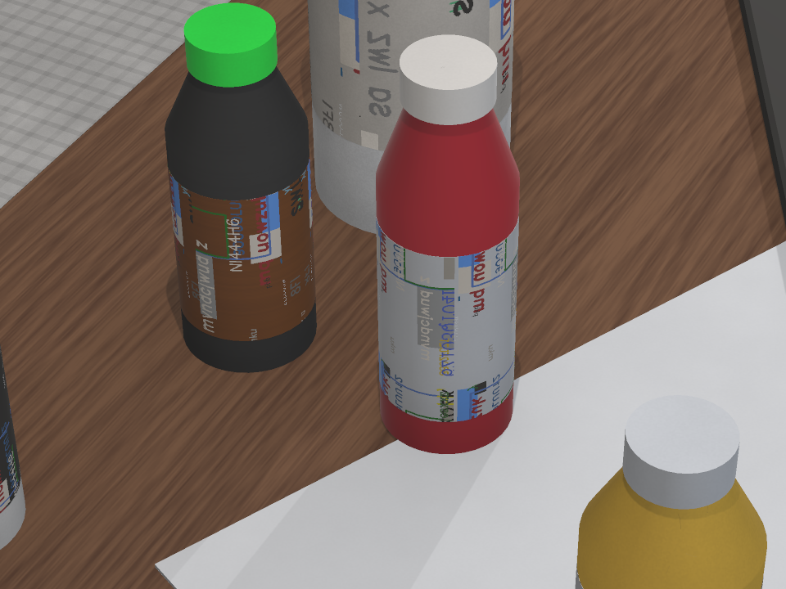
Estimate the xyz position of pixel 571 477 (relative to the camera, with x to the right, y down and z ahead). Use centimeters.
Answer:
(6.0, 6.1, 77.4)

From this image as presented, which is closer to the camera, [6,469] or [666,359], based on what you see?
[6,469]

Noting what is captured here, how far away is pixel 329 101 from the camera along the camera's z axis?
0.85 metres

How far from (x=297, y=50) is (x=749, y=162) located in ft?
0.65

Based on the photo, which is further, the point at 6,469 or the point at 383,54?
the point at 383,54

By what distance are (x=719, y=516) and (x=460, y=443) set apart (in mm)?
182

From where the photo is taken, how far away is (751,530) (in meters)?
0.62

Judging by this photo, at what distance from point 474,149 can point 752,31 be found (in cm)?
28.3

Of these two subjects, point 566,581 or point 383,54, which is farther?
point 383,54

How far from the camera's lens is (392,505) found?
2.510 ft

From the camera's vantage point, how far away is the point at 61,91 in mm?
2309

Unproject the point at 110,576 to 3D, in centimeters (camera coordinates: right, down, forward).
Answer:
(-9.1, 9.1, 74.4)

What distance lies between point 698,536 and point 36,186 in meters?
0.38

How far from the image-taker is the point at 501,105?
0.86m

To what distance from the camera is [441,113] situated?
2.304 feet

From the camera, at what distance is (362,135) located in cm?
85.1

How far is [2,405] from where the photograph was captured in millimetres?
728
